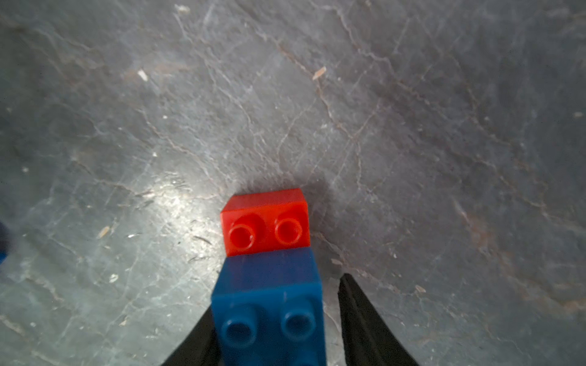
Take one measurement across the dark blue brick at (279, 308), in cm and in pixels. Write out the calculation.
Real size: about 3.2 cm
Endpoints: (213, 312), (322, 306)
Size in the image = sqrt((322 - 213)^2 + (312 - 306)^2) = 109 px
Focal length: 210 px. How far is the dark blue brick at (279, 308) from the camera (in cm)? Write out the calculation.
Distance = focal length * real size / size in the image = 210 * 3.2 / 109 = 6.2 cm
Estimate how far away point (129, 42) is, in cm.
7.9
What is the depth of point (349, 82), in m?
0.086
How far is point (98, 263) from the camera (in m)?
0.094
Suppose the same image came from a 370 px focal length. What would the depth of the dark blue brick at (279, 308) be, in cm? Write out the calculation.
Distance = focal length * real size / size in the image = 370 * 3.2 / 109 = 10.9 cm
